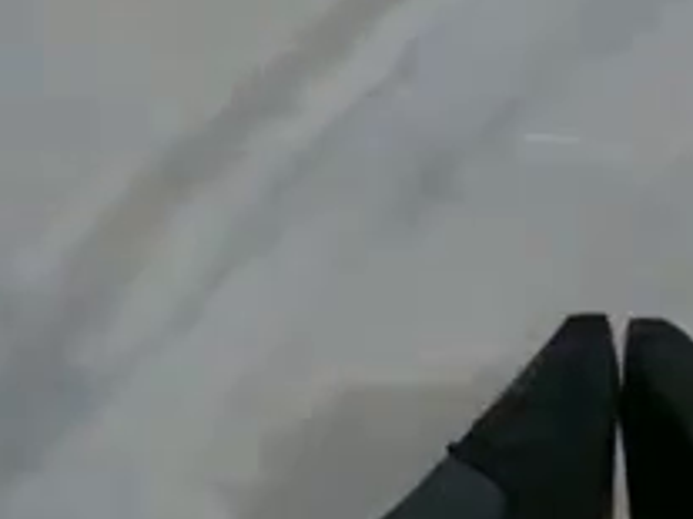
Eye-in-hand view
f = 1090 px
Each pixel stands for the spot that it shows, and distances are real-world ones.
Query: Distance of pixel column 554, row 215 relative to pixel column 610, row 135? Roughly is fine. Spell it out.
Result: Two centimetres
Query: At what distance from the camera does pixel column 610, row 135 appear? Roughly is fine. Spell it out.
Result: Eighteen centimetres
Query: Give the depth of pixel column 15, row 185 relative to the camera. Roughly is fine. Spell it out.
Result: Nineteen centimetres
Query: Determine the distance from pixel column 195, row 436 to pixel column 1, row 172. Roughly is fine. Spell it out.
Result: Six centimetres
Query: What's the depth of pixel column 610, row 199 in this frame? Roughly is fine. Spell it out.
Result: Eighteen centimetres
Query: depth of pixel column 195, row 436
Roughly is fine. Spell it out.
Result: Eighteen centimetres
